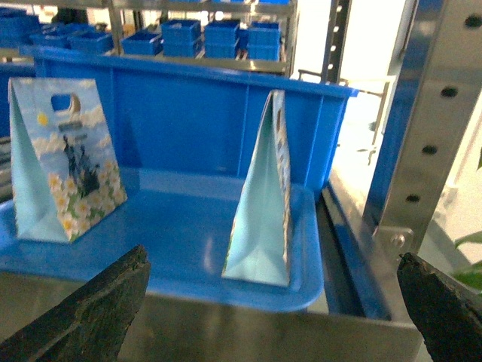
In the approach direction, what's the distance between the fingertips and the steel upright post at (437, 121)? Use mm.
roughly 173 mm
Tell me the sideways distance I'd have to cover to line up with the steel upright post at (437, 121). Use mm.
149 mm to the right
